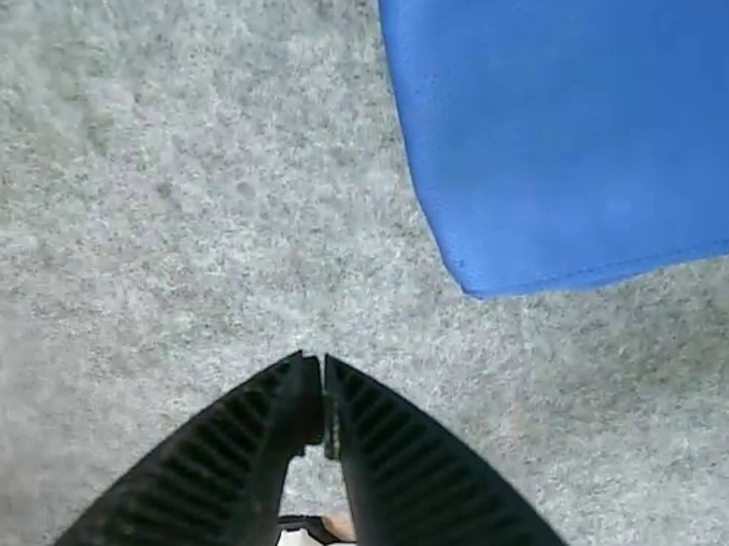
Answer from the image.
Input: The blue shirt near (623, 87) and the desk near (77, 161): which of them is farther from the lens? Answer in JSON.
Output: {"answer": "desk"}
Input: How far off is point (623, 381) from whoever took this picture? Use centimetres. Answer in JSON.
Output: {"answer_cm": 22.0}
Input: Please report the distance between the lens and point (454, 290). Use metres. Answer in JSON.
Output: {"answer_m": 0.205}
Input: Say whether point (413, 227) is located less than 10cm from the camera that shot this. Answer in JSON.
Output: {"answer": false}
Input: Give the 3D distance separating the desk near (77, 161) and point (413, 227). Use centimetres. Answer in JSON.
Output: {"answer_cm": 9.6}
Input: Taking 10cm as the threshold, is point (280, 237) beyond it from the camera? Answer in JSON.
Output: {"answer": true}
